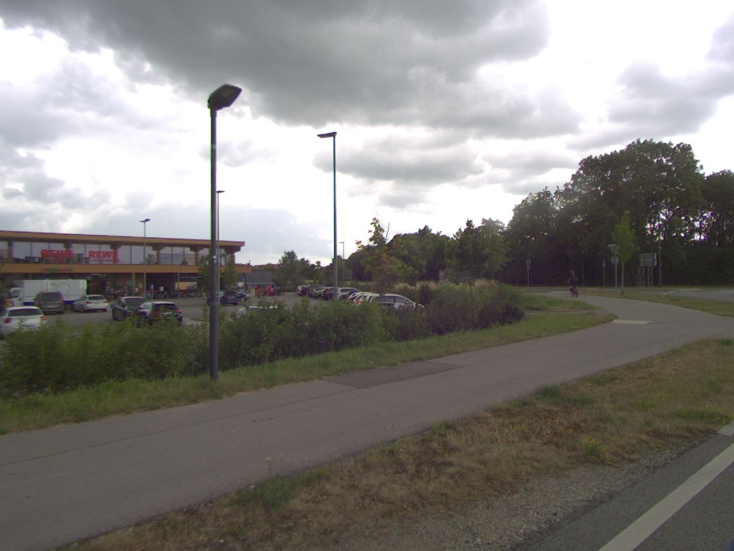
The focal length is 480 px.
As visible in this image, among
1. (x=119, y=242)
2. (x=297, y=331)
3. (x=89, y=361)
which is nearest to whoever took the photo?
(x=89, y=361)

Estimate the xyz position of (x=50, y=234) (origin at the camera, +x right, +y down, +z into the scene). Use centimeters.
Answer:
(-3838, -486, 6038)

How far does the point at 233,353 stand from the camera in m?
11.3

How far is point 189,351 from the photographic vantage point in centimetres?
1221

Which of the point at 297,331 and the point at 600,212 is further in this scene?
the point at 600,212

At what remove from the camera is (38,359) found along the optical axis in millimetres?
9134

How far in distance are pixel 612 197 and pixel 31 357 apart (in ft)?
198

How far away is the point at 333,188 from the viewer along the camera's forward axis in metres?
19.7

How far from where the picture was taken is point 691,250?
172 ft

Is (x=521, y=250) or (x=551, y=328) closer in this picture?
(x=551, y=328)

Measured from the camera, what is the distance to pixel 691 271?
171 ft

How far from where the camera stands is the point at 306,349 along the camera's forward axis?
38.7 feet

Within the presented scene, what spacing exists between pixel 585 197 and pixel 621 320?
182ft

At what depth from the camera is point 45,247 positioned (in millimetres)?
62295

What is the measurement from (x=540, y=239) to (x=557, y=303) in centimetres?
4489

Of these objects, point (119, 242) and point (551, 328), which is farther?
point (119, 242)

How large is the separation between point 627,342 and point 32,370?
38.0 ft

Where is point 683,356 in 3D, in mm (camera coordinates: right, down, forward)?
(5223, 1278, 7770)

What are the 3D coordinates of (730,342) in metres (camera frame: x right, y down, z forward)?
(6.78, 1.21, 8.73)

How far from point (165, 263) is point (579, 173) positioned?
53.4 metres

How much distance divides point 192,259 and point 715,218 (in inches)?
2749

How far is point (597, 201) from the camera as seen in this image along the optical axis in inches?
2068

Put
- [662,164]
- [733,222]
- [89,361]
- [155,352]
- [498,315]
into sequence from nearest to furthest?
1. [89,361]
2. [155,352]
3. [498,315]
4. [733,222]
5. [662,164]
